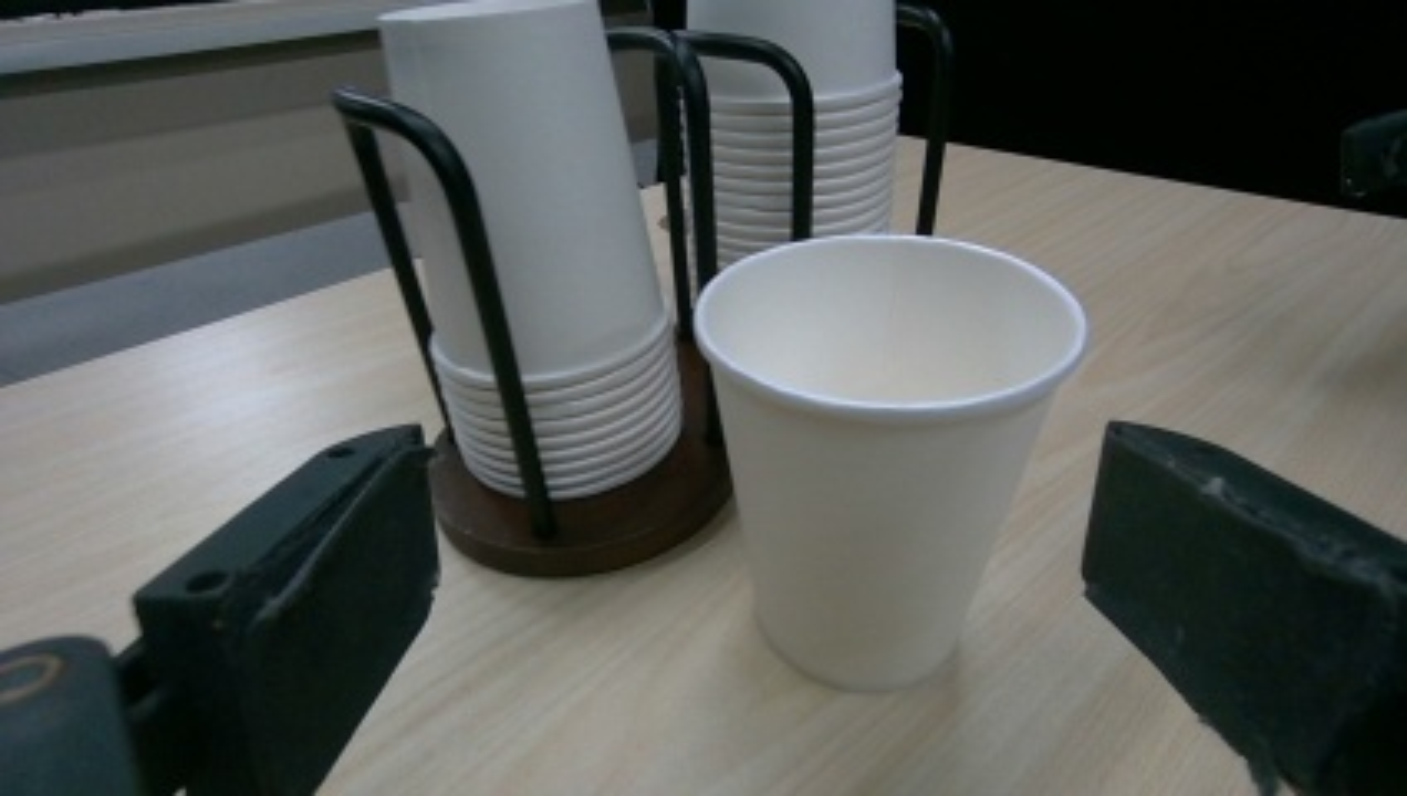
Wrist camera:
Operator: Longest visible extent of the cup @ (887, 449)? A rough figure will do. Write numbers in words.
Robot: ninety-six millimetres
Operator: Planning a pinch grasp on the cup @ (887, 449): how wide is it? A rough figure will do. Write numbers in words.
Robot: sixty-one millimetres
